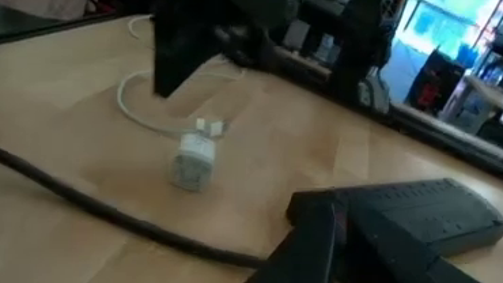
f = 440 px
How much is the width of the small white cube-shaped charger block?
around 3.0 centimetres
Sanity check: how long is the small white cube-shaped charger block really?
around 4.6 centimetres
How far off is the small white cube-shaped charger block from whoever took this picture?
around 35.6 centimetres
